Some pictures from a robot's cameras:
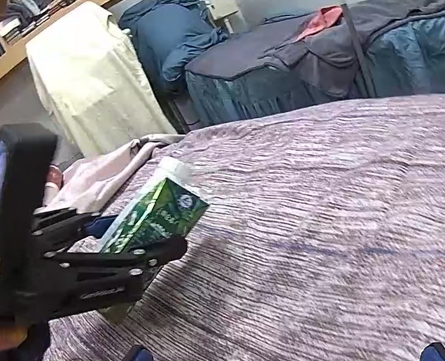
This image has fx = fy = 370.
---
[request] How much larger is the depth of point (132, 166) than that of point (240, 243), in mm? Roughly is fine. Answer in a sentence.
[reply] Relative to point (240, 243), point (132, 166) is further back by 444 mm.
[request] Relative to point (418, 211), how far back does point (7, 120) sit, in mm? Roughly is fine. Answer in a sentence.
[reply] The front-to-back separation from point (418, 211) back to point (7, 120) is 1728 mm.
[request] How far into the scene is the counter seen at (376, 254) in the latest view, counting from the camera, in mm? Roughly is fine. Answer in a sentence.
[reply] The counter seen at (376, 254) in the latest view appears at a camera distance of 204 mm.
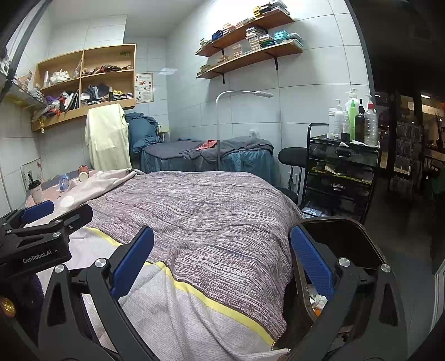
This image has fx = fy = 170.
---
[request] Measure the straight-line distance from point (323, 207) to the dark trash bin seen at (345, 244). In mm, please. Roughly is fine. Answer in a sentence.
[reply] The distance of point (323, 207) from the dark trash bin seen at (345, 244) is about 403 mm.
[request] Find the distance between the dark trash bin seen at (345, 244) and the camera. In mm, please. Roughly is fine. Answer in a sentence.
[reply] The range from the camera to the dark trash bin seen at (345, 244) is 356 mm.
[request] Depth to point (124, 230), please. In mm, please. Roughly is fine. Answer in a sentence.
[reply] The depth at point (124, 230) is 318 mm.
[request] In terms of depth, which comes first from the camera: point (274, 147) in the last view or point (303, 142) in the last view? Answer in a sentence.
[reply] When point (274, 147) in the last view and point (303, 142) in the last view are compared by distance to the camera, the closer is point (303, 142) in the last view.
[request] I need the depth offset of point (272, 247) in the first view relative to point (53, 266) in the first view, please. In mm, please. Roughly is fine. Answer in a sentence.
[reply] Behind point (53, 266) in the first view, at a greater camera distance, sits point (272, 247) in the first view, by 80 mm.
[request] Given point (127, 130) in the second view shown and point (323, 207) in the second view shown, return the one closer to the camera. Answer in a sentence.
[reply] The nearer to the camera, of point (127, 130) in the second view shown and point (323, 207) in the second view shown, is point (323, 207) in the second view shown.
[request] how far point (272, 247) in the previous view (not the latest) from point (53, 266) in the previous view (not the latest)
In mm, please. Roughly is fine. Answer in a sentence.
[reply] Taking depth into account, point (272, 247) in the previous view (not the latest) and point (53, 266) in the previous view (not the latest) are 164 mm apart.
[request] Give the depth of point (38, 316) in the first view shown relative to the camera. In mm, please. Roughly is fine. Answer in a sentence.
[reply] In camera coordinates, point (38, 316) in the first view shown has a depth of 177 mm.
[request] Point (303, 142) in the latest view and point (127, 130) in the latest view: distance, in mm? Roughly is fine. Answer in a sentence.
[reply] The real-world distance between point (303, 142) in the latest view and point (127, 130) in the latest view is approximately 1678 mm.
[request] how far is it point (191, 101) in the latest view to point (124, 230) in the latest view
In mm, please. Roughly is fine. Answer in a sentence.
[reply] Point (191, 101) in the latest view and point (124, 230) in the latest view sit about 2306 mm from each other.
